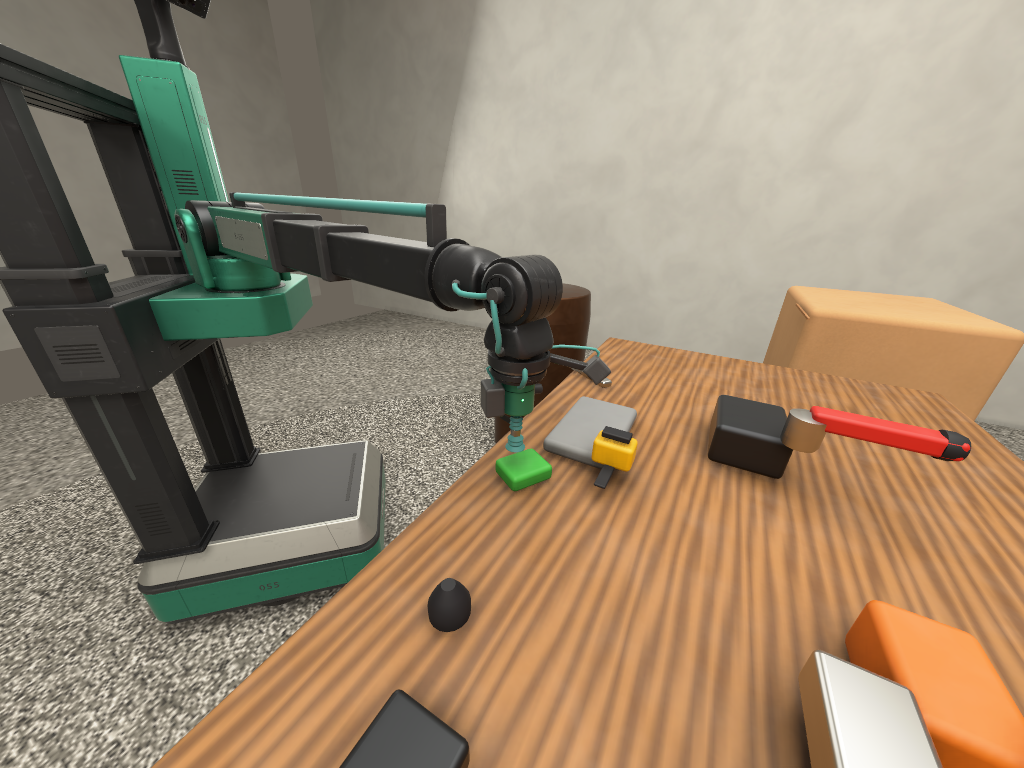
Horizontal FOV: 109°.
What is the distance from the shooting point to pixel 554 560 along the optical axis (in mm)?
361

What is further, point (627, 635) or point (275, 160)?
point (275, 160)

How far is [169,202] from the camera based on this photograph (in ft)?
2.92

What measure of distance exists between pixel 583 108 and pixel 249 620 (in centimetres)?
327.5

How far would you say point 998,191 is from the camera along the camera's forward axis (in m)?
1.85

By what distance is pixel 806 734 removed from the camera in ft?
0.80

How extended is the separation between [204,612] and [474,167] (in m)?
3.30

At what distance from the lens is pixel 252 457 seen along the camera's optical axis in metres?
1.24

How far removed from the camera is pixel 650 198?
8.490 feet

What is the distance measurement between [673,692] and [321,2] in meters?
5.04

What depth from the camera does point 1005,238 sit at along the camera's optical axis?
1.90 meters

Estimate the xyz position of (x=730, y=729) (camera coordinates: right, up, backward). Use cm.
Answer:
(14.6, -23.0, -24.5)

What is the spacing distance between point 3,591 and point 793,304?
247.3cm

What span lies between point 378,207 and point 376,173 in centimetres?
384.2

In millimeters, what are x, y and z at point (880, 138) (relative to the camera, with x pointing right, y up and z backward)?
(1987, 1324, -1979)

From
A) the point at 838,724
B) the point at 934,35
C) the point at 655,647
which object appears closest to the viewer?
the point at 838,724

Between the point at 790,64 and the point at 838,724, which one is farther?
the point at 790,64

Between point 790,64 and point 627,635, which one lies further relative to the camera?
point 790,64

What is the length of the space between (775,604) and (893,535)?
20.3 centimetres

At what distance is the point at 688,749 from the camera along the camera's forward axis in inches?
9.24

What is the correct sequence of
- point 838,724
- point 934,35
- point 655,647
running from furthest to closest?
point 934,35 > point 655,647 > point 838,724

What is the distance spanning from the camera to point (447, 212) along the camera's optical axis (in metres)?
3.40

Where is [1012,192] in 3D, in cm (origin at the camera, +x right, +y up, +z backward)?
(250.1, 95.7, -183.3)
